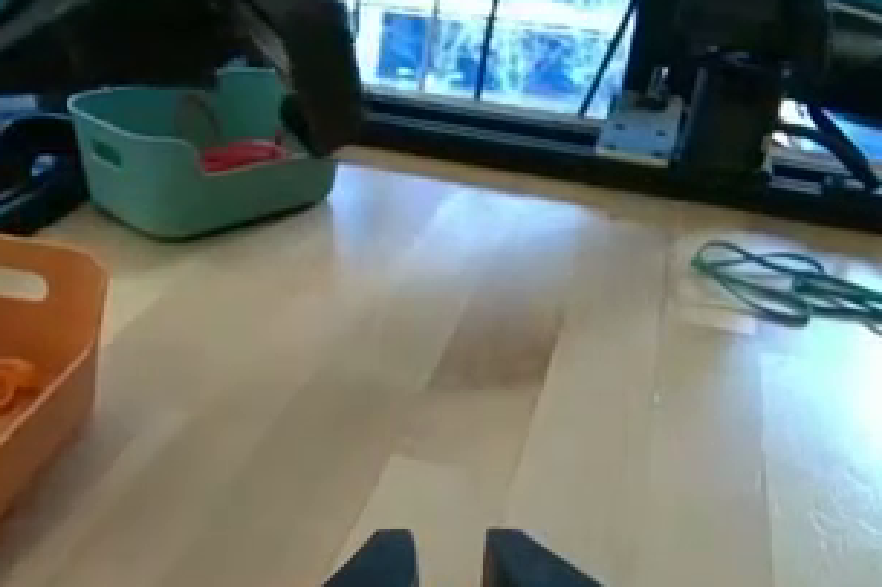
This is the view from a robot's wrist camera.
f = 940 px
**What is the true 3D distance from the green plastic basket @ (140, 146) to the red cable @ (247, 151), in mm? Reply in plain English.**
I get 76 millimeters.

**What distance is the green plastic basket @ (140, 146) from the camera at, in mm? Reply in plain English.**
483 millimeters or so.

